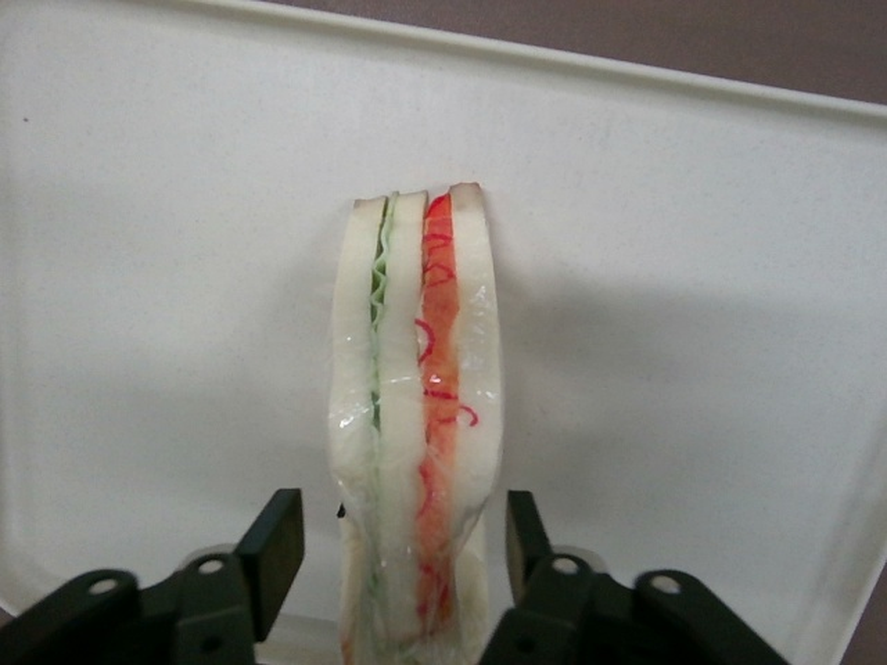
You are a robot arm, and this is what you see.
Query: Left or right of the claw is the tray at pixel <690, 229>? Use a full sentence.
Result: Relative to the gripper, the tray at pixel <690, 229> is on the right.
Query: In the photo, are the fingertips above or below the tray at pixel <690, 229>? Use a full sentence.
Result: The fingertips appear below the tray at pixel <690, 229> in the photo.
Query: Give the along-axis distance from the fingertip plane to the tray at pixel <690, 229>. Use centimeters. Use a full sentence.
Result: Along the gripper's pointing direction, the tray at pixel <690, 229> lies ahead of the fingertips by 4.4 centimeters.
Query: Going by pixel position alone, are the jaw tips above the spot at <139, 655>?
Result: Yes.
